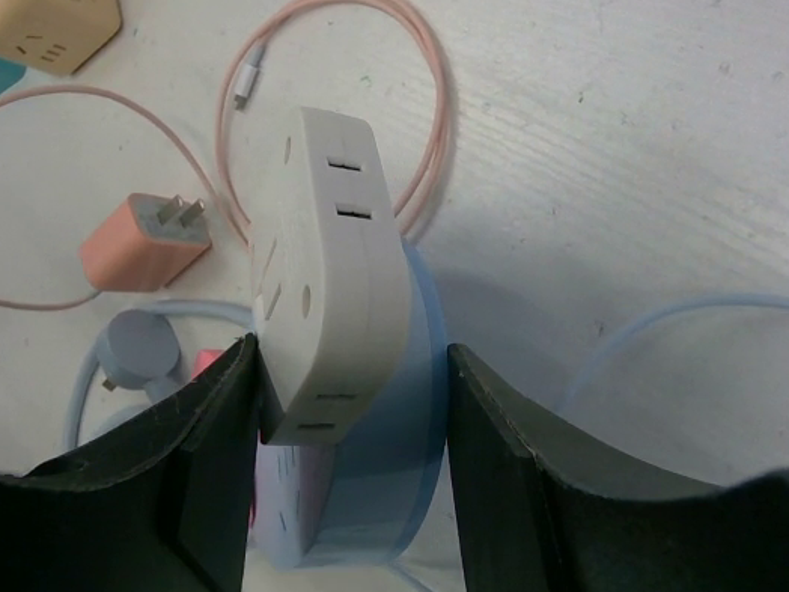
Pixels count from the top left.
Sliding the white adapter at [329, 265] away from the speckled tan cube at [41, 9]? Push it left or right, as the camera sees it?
right
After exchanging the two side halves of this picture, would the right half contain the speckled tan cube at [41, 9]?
yes
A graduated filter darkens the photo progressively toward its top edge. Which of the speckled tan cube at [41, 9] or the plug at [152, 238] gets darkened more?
the speckled tan cube
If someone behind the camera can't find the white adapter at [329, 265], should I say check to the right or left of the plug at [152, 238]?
right
